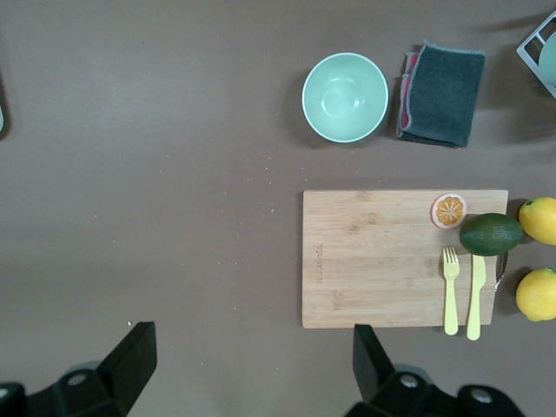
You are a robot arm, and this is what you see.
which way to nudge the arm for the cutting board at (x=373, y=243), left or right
Right
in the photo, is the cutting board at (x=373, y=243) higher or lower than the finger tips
Higher
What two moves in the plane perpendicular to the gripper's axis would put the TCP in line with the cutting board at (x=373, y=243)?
Right by 16.6 cm, down by 3.9 cm
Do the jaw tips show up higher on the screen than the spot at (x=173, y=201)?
No
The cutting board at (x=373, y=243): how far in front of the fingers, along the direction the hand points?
37.7 cm
